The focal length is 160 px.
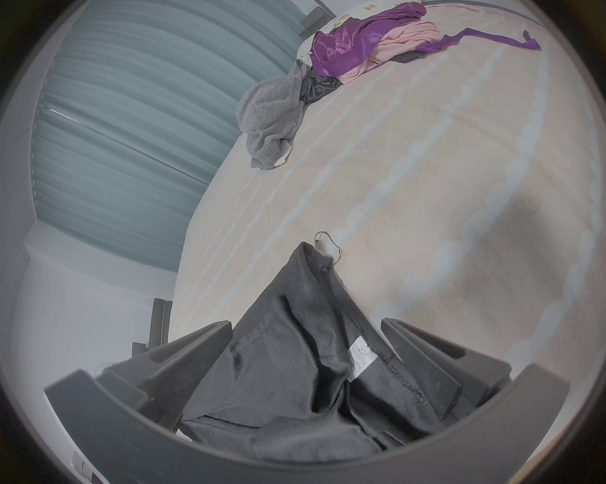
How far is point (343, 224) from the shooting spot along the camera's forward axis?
0.15 m

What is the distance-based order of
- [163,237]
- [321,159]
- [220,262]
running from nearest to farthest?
[321,159]
[220,262]
[163,237]

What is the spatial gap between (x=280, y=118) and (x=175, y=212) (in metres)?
1.77

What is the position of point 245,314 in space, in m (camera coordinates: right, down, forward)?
(-0.074, 0.092, 0.194)

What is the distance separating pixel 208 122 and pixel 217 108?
5.40 inches

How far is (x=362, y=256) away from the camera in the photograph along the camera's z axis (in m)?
0.12

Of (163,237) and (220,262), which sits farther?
(163,237)

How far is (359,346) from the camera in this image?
10.0cm

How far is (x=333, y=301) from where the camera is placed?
0.12 metres

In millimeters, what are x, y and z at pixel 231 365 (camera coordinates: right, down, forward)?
(-95, 163, 174)

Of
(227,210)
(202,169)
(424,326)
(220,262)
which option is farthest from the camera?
(202,169)

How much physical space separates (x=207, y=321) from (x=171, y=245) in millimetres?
2073

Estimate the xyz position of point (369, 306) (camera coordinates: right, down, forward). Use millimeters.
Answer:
(48, 46, 108)

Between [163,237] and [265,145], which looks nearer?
[265,145]

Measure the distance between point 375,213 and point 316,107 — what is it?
0.989 feet

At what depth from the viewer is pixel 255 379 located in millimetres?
140

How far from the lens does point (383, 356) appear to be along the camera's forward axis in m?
0.09

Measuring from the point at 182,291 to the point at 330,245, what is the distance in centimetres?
76.5

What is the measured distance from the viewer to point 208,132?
3.506 feet

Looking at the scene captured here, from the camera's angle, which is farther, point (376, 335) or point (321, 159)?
point (321, 159)

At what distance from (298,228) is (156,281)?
8.836 feet

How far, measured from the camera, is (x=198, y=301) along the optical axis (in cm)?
39.8

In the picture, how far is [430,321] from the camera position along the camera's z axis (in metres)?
0.08
